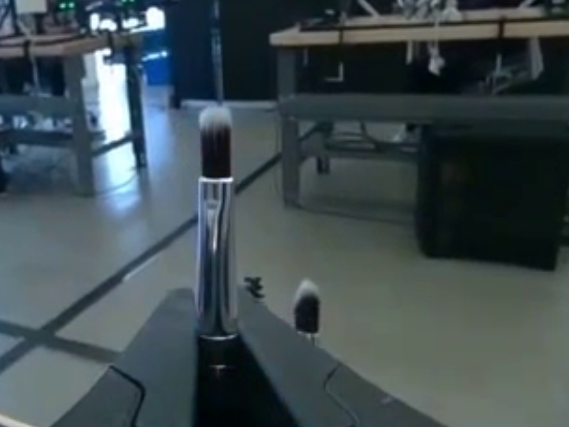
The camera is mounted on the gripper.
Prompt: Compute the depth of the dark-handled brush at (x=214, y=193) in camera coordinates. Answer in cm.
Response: 9.9 cm.

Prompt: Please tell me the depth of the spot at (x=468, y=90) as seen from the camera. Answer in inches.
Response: 106.4 in.

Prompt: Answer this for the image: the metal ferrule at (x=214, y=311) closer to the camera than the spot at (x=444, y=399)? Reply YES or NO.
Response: YES.

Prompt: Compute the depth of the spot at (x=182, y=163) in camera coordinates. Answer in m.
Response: 3.812 m.

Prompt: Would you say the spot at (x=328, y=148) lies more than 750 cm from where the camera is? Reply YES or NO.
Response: NO.

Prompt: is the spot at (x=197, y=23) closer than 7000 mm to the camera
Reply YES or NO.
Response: YES.

